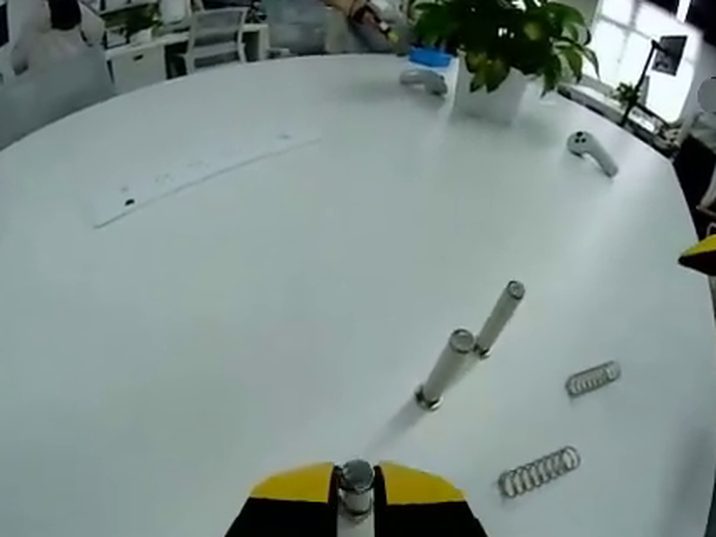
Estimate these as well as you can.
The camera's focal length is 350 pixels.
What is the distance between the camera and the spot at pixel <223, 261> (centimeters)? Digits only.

25.8

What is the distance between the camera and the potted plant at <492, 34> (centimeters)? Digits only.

49.9

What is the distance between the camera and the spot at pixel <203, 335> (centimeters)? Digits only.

20.7

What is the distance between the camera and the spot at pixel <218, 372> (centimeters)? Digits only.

18.9

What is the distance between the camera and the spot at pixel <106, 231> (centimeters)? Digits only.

27.4

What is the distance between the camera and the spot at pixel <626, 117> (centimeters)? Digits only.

198.0

